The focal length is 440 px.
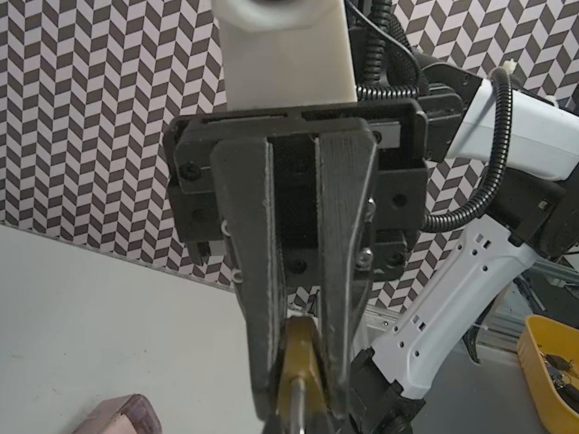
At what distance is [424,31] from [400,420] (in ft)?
1.616

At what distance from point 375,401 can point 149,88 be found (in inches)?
20.93

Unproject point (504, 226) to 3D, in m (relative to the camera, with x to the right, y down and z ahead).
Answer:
(0.216, 0.007, 0.446)

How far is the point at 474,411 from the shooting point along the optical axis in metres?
0.703

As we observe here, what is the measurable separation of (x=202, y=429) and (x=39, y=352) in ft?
0.731

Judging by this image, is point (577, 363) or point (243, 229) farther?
point (577, 363)

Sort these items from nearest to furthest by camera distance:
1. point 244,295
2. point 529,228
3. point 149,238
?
point 244,295 < point 529,228 < point 149,238

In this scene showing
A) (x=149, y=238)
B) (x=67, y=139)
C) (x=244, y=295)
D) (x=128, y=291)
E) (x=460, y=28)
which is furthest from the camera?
(x=149, y=238)

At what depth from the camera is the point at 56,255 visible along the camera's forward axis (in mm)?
697

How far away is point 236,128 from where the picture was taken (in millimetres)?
160

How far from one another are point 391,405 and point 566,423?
0.374 m

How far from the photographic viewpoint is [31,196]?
78.0 centimetres

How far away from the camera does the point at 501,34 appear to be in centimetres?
63.2

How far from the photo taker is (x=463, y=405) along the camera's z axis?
0.705 m

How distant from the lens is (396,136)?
16.8 centimetres

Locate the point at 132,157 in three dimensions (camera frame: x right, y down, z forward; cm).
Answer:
(-26.8, -9.4, 74.4)

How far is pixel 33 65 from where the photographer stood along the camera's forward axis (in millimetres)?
677

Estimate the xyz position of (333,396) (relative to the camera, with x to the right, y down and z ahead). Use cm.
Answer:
(1.1, 4.1, 11.1)

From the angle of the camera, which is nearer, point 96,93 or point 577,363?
point 96,93

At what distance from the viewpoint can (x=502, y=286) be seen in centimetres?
45.9

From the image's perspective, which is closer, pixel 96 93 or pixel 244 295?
pixel 244 295

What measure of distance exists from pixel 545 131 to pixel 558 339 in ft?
2.025

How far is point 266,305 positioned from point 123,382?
0.514 meters
